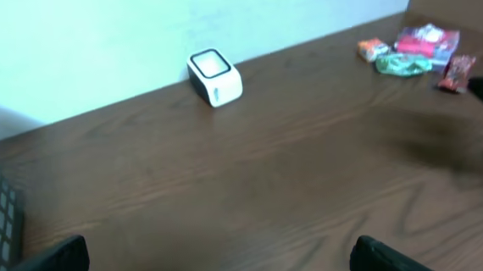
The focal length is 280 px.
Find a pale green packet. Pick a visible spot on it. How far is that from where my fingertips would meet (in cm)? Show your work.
Where the fingertips would meet: at (215, 250), depth ≈ 9.5 cm
Pale green packet: at (397, 63), depth ≈ 63.8 cm
Forward = object depth − fingertip depth = 63.8 − 9.5 = 54.3 cm
Right of the fingertips ≈ 42.1 cm
Down from the fingertips ≈ -24.2 cm
Straight-line distance = √(forward² + right² + down²) = √(54.3² + 42.1² + (-24.2)²) = 72.8 cm
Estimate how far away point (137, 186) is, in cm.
48.8
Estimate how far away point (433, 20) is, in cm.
86.0
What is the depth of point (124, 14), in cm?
59.1
